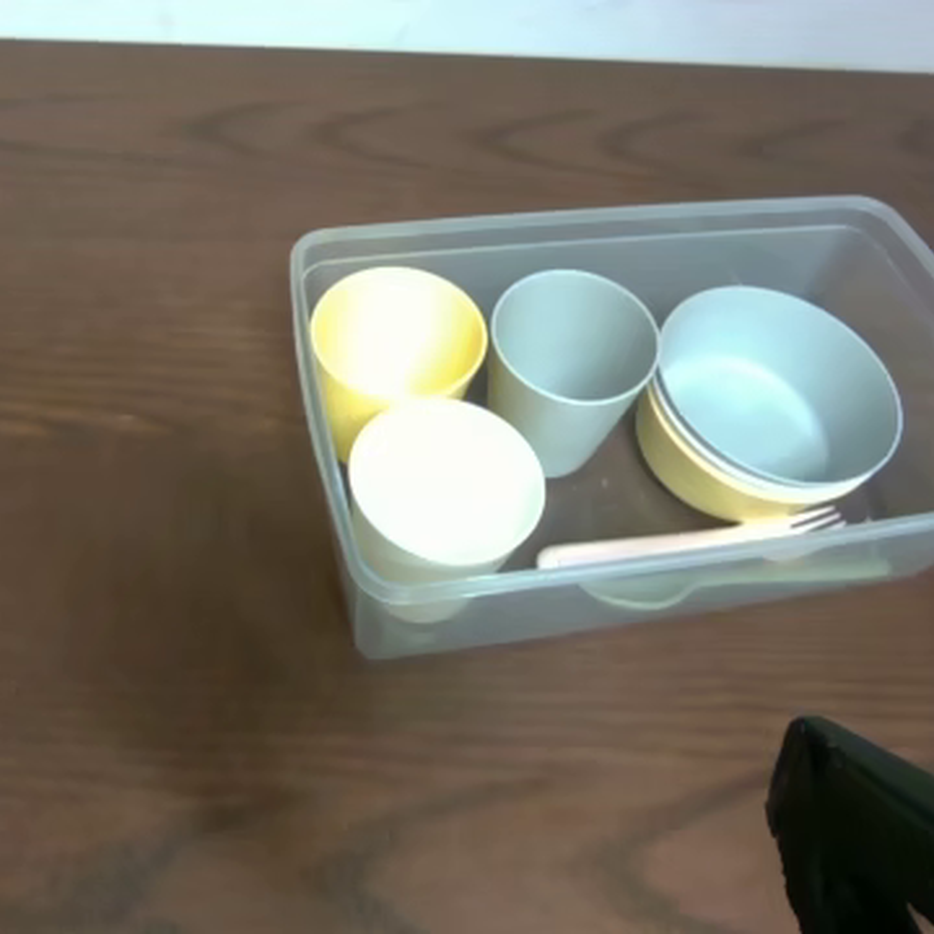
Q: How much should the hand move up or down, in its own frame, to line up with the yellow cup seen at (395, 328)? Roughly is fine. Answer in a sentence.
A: The gripper's vertical error to the yellow cup seen at (395, 328), expressed in its own frame, is 2 in down.
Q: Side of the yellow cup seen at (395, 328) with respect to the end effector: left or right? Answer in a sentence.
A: Compared with the jaws, the yellow cup seen at (395, 328) is off to the right.
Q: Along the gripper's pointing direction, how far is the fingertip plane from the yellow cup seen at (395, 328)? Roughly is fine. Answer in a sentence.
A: Along where the gripper points, the separation between its tips and the yellow cup seen at (395, 328) is 13 in.
